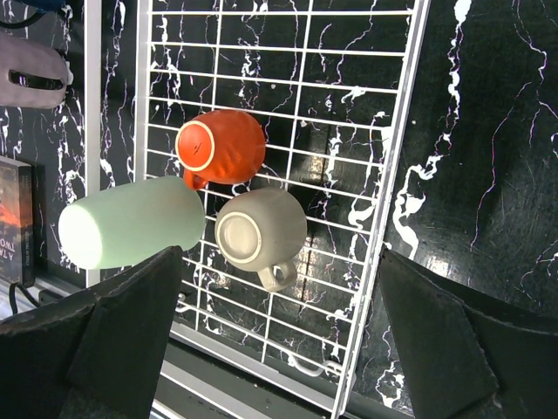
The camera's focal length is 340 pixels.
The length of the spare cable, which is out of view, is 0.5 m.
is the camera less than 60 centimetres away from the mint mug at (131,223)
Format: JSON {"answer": true}
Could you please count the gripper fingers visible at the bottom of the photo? Two gripper fingers.
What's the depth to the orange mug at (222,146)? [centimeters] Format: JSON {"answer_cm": 25.7}
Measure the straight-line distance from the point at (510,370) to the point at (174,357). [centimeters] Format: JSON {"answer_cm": 45.9}
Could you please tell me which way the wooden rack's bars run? The rack isn't wooden; it looks like white wire, with bars running both lengthwise and crosswise.
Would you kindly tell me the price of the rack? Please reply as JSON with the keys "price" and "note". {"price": null, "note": "The price can't be told from the photo."}
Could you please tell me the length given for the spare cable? 0.5 m.
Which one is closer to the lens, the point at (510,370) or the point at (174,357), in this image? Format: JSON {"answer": "point at (510,370)"}
